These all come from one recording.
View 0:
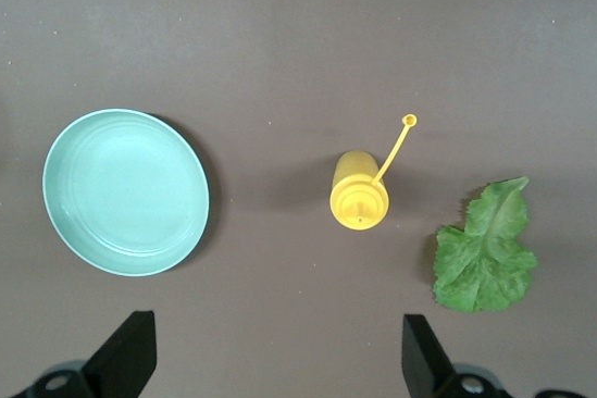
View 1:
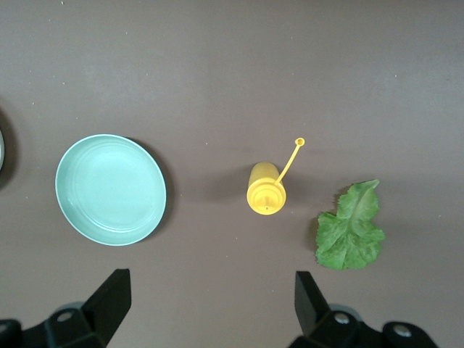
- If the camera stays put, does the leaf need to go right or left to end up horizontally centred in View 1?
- Left
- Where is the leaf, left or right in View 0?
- Right
